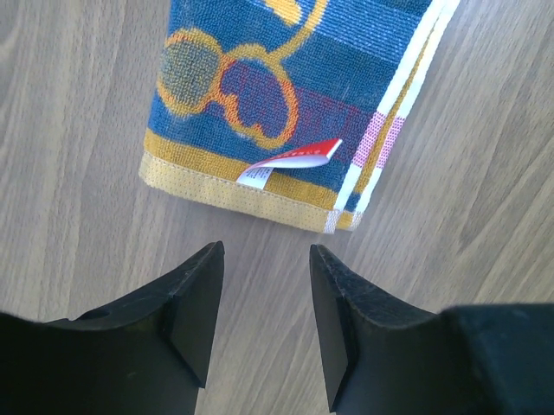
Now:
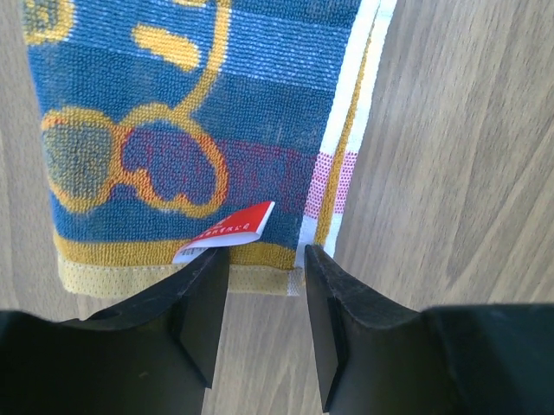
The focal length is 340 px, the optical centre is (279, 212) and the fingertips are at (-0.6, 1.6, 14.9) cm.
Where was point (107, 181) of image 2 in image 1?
[206, 96]
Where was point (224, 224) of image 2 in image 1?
[294, 151]
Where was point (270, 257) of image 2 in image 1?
[315, 197]
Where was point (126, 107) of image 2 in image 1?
[235, 42]
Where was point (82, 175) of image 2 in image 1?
[190, 84]
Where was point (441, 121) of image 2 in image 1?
[478, 102]
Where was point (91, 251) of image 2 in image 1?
[178, 150]
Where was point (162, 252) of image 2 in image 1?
[231, 168]
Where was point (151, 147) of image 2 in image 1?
[244, 79]
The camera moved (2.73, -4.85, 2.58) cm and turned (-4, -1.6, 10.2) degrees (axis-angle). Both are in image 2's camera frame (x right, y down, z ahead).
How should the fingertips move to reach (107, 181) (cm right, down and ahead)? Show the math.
In image 1: (206, 96)
Lens distortion: small
Without the rotation = (206, 96) rotated by (4, 1.6, -10.2) degrees = (192, 84)
Disparity in y = 84 - 181 = -97 px
Pixels from centre = 84 - 212 = -128 px
Depth = (focal length × move down - pixels from centre × move ahead) / disparity = (340 × (-4.85) - (-128) × 2.58) / (-97) = (-1649 - (-330.24)) / (-97) = -1318.76 / (-97) = 13.6 cm
Right of the camera = (x - centre x) × depth / focal length = (107 - 279) × 13.6 / 340 = -6.9 cm
Down from the camera = (y - centre y) × depth / focal length = (181 - 212) × 13.6 / 340 = -1.2 cm
Offset = (right, down, depth) - fingertips = (-6.9, -1.2, 13.6) - (-0.6, 1.6, 14.9) = (-6.3, -2.8, -1.3) cm
Between the fingers? no
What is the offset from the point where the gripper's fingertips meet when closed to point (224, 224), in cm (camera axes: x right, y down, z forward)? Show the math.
In image 1: (294, 151)
Lens distortion: small
Without the rotation = (294, 151) rotated by (4, 1.6, -10.2) degrees = (290, 124)
Disparity in y = 124 - 224 = -100 px
Pixels from centre = 124 - 212 = -88 px
Depth = (focal length × move down - pixels from centre × move ahead) / disparity = (340 × (-4.85) - (-88) × 2.58) / (-100) = (-1649 - (-227.04)) / (-100) = -1421.96 / (-100) = 14.2 cm
Right of the camera = (x - centre x) × depth / focal length = (224 - 279) × 14.2 / 340 = -2.3 cm
Down from the camera = (y - centre y) × depth / focal length = (224 - 212) × 14.2 / 340 = 0.5 cm
Offset = (right, down, depth) - fingertips = (-2.3, 0.5, 14.2) - (-0.6, 1.6, 14.9) = (-1.7, -1.1, -0.7) cm
Between the fingers? maybe
